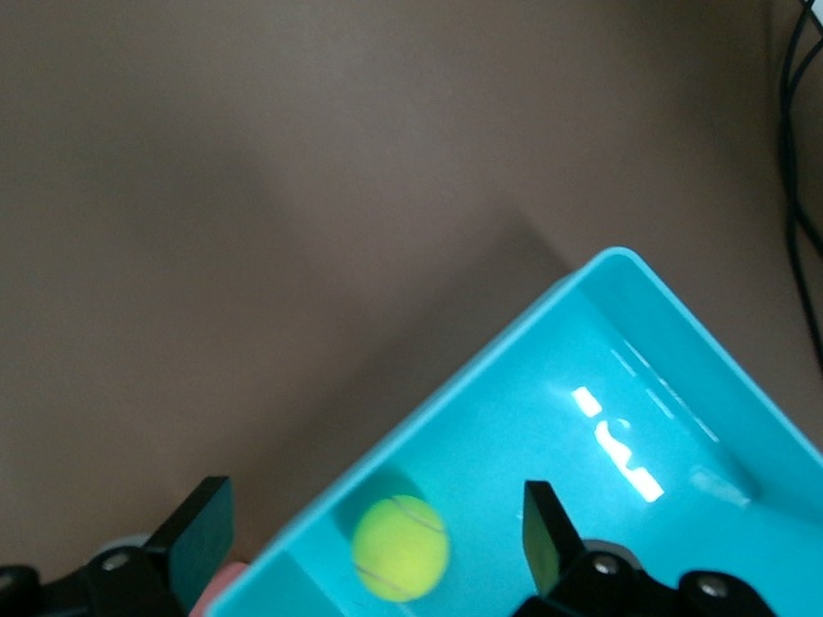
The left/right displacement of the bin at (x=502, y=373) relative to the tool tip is 0.075 m to the right.
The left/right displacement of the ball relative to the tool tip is 0.003 m to the right.
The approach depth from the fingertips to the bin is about 0.192 m.
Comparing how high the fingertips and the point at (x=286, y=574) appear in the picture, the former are higher.
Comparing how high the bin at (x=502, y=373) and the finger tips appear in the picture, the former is higher.
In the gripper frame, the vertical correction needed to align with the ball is 0.112 m down.
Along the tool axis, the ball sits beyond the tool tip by 0.145 m.
